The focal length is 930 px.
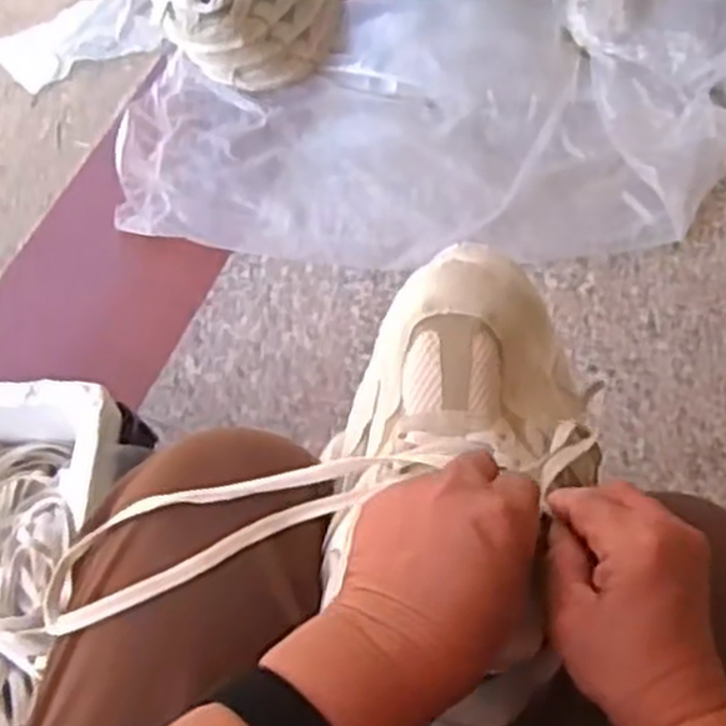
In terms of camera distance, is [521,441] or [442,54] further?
[442,54]

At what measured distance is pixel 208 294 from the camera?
3.370 feet

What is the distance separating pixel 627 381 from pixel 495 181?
0.921 feet

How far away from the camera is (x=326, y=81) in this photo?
113.6 centimetres

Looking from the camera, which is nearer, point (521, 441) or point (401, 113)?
point (521, 441)

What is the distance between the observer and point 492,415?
46.2 cm

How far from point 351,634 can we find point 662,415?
66.1 centimetres

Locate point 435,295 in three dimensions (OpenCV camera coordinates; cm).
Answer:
(3.7, -3.4, 46.2)

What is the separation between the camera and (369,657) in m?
0.36

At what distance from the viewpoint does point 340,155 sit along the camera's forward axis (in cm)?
109.4

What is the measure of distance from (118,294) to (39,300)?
8.3 centimetres

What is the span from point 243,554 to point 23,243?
732 millimetres

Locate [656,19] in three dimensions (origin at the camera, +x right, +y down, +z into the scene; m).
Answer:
(0.369, -0.431, 1.123)

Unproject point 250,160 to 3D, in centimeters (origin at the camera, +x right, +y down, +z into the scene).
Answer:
(-12.8, -23.6, 108.6)

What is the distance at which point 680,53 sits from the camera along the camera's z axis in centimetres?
107.9

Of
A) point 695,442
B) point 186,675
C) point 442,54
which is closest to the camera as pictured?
point 186,675

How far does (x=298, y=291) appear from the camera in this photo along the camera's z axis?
3.349 ft

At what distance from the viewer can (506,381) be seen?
1.540 feet

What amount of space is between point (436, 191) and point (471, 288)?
0.62 meters

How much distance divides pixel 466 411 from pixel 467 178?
66.0cm

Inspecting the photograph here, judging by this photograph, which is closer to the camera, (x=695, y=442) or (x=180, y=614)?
(x=180, y=614)

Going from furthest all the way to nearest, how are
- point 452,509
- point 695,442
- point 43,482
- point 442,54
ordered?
1. point 442,54
2. point 695,442
3. point 43,482
4. point 452,509

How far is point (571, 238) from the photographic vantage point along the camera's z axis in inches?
41.37
